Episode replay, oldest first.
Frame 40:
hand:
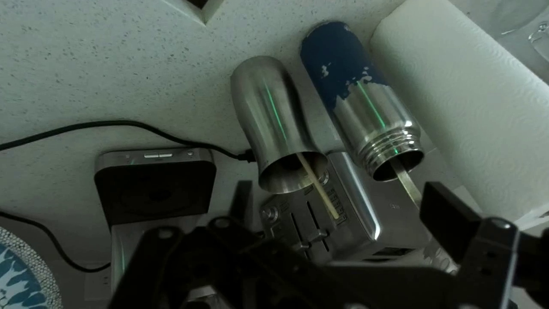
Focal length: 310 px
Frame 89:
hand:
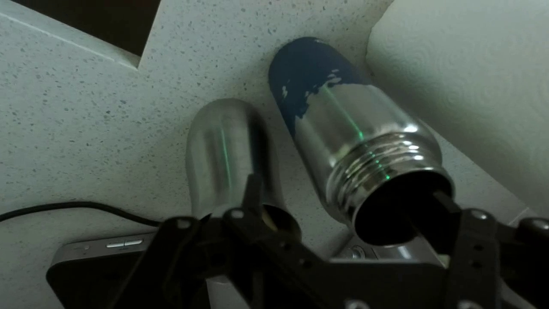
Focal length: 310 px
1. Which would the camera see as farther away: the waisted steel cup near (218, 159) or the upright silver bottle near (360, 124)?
The waisted steel cup
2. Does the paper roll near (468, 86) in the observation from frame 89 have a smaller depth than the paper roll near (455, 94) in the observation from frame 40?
Yep
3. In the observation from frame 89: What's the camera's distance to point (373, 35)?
12.0 inches
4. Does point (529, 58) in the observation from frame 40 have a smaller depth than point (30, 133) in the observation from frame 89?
Nope
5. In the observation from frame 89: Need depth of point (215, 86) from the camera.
12.2 inches
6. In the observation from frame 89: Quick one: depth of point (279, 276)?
3.4 inches
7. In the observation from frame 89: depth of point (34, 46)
10.3 inches
